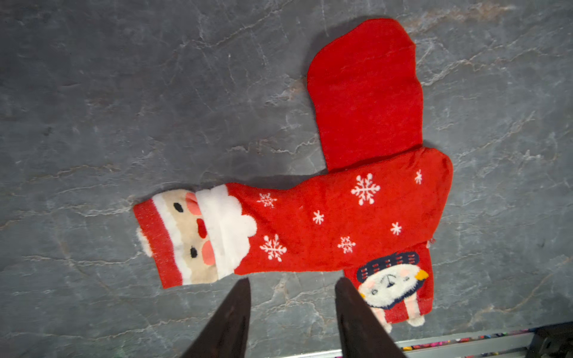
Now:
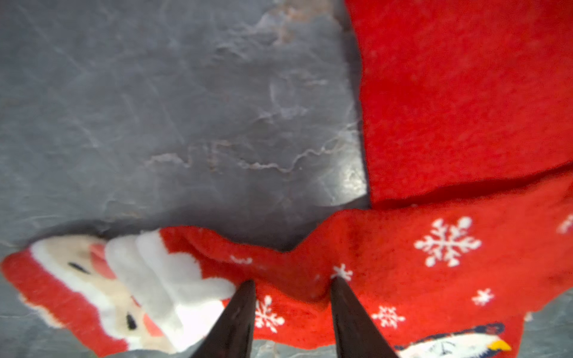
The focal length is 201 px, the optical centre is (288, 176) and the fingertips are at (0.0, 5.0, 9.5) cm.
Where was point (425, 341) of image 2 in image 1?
[375, 270]
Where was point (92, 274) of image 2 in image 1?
[184, 211]
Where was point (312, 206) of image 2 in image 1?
[305, 172]
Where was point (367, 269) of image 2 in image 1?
[330, 210]
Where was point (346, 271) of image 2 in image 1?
[320, 215]
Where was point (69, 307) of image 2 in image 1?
[159, 241]
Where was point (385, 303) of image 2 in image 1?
[343, 234]
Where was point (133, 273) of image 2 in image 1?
[208, 208]
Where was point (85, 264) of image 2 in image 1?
[183, 204]
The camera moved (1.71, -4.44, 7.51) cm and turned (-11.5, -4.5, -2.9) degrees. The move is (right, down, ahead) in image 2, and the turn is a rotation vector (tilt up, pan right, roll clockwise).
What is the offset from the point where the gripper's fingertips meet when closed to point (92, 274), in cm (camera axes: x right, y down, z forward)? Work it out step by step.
In image 1: (184, 211)
Lens distortion: small
With the camera's turn undone = (184, 211) rotated by (11.5, 4.5, 2.9) degrees = (204, 165)
Disparity in x = 204 - 92 = 112 px
Pixels from centre = 204 - 288 = -84 px
Depth = (focal length * move right - pixels from centre * move ahead) / disparity = (201 * 1.71 - (-84) * 7.51) / 112 = (343.71 - (-630.84)) / 112 = 974.55 / 112 = 8.7 cm
Right of the camera: about -8.5 cm
Down from the camera: about 4.0 cm
From the fingertips = (right, down, depth) - fingertips = (-8.5, 4.0, 8.7) - (0.0, 5.0, 9.5) = (-8.5, -1.0, -0.8) cm
Between the fingers? no
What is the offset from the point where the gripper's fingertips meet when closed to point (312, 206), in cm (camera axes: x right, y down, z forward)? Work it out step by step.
In image 1: (305, 172)
Lens distortion: small
With the camera's turn undone = (305, 172) rotated by (11.5, 4.5, 2.9) degrees = (323, 132)
Disparity in y = 132 - 206 = -74 px
Pixels from centre = 132 - 176 = -44 px
Depth = (focal length * move down - pixels from centre * move ahead) / disparity = (201 * (-4.44) - (-44) * 7.51) / (-74) = (-892.44 - (-330.44)) / (-74) = -562 / (-74) = 7.6 cm
Right of the camera = (x - centre x) * depth / focal length = (312 - 288) * 7.6 / 201 = 0.9 cm
Down from the camera = (y - centre y) * depth / focal length = (206 - 176) * 7.6 / 201 = 1.1 cm
From the fingertips = (right, down, depth) - fingertips = (0.9, 1.1, 7.6) - (0.0, 5.0, 9.5) = (0.9, -3.9, -1.9) cm
Between the fingers? no
